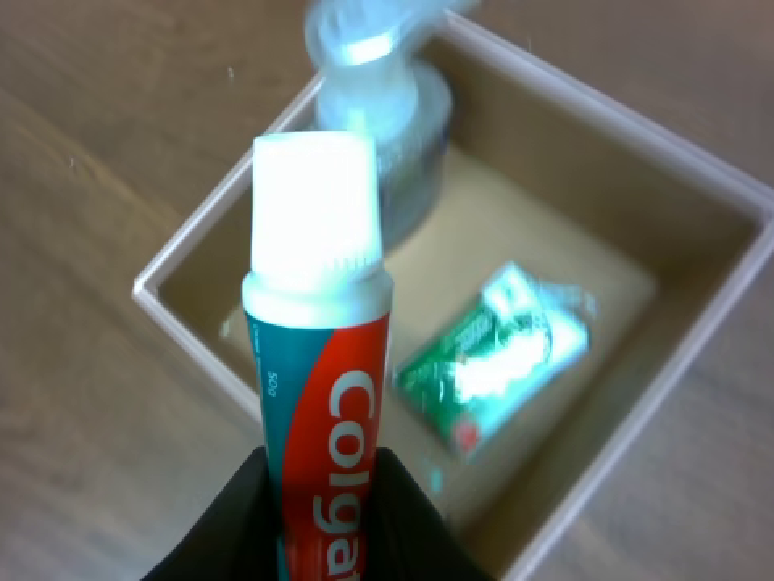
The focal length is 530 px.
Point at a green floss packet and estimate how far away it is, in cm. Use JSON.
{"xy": [516, 338], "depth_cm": 26.1}
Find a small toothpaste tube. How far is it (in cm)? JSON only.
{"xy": [318, 283], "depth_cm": 6.6}
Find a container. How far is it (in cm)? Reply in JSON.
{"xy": [584, 196], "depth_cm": 27.4}
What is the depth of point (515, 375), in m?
0.258
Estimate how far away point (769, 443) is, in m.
0.262
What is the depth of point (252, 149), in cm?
35.1
